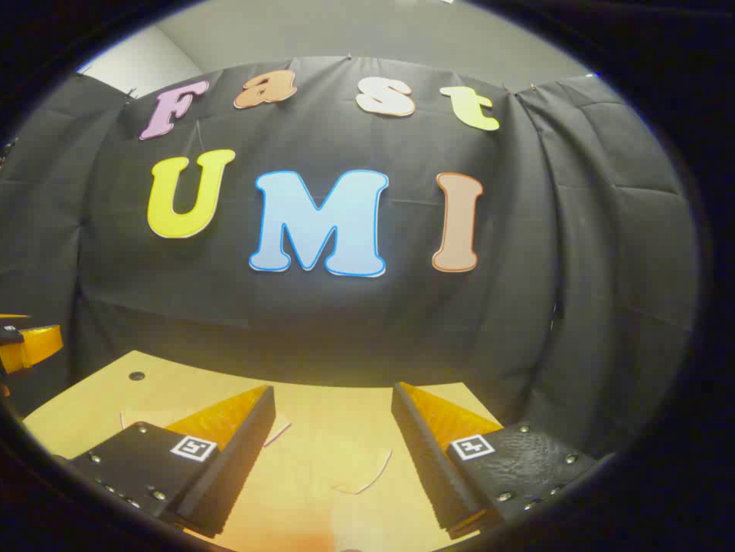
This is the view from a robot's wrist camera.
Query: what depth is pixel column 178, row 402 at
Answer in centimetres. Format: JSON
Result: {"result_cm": 38.7}
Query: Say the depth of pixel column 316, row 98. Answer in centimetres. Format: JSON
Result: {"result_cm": 61.3}
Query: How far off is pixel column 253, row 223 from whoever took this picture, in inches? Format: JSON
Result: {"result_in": 23.6}
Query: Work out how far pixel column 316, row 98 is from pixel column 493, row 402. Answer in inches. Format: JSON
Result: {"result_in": 52.4}
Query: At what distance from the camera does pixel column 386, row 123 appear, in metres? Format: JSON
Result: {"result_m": 0.638}
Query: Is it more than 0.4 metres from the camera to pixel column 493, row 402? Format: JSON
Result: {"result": true}
